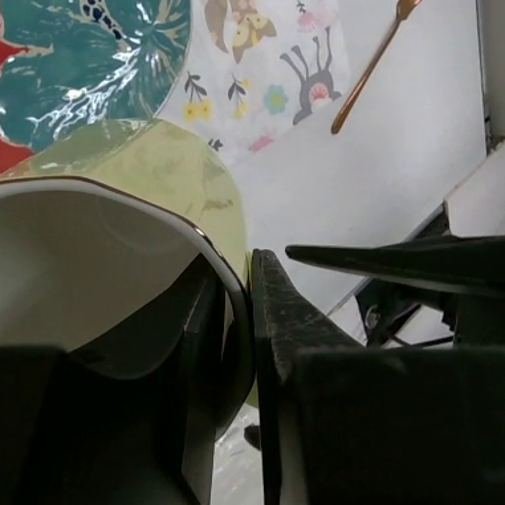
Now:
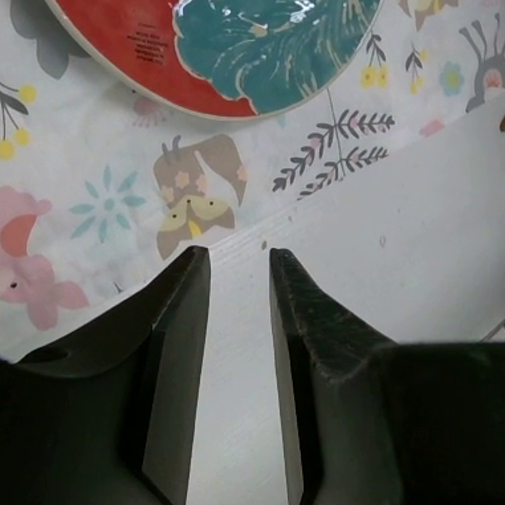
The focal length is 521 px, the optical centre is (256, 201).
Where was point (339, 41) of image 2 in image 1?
[151, 93]
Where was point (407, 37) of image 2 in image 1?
[227, 71]
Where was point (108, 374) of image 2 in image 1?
on the gripper
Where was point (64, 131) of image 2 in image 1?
out of view
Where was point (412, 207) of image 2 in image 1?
[250, 211]
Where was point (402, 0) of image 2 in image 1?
[218, 40]
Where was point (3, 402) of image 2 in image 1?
on the gripper
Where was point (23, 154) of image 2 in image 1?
out of view
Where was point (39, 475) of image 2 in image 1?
on the gripper
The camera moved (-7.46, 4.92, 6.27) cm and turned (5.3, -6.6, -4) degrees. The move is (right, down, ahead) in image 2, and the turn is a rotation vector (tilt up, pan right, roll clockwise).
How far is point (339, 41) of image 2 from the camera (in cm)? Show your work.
Match in image 1: (151, 93)
Lens distortion: small
With the camera's turn undone = (151, 93) rotated by (-5.3, 6.6, 4) degrees = (219, 139)
Shift in x = 219 - 339 = -120 px
Pixels from centre = 219 - 256 = -37 px
Depth = (focal length × move right - pixels from centre × move ahead) / shift = (521 × (-7.46) - (-37) × 6.27) / (-120) = (-3886.66 - (-231.99)) / (-120) = -3654.67 / (-120) = 30.5 cm
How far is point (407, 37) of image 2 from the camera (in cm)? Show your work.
Match in image 1: (227, 71)
Lens distortion: small
With the camera's turn undone = (227, 71) rotated by (-5.3, 6.6, 4) degrees = (294, 121)
Shift in x = 294 - 407 = -113 px
Pixels from centre = 294 - 256 = 38 px
Depth = (focal length × move right - pixels from centre × move ahead) / shift = (521 × (-7.46) - 38 × 6.27) / (-113) = (-3886.66 - 238.26) / (-113) = -4124.92 / (-113) = 36.5 cm
